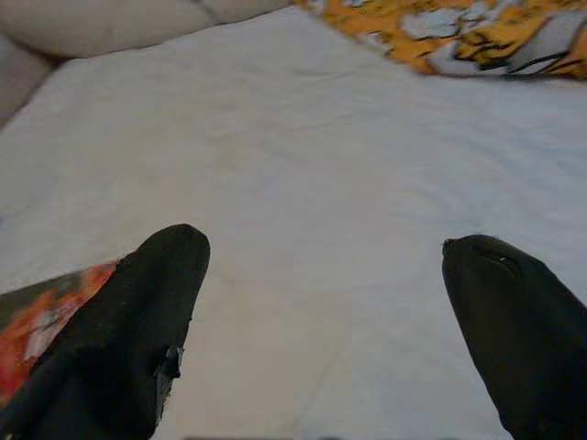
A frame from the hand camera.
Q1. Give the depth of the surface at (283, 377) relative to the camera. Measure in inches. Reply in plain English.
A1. Roughly 10.9 inches.

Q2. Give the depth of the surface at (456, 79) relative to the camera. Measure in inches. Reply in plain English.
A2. Roughly 22.5 inches.

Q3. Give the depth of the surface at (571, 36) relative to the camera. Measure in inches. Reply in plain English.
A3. Roughly 19.2 inches.

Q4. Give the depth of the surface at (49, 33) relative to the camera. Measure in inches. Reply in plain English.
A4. Roughly 36.0 inches.

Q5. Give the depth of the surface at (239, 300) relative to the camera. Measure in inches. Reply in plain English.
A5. Roughly 13.0 inches.

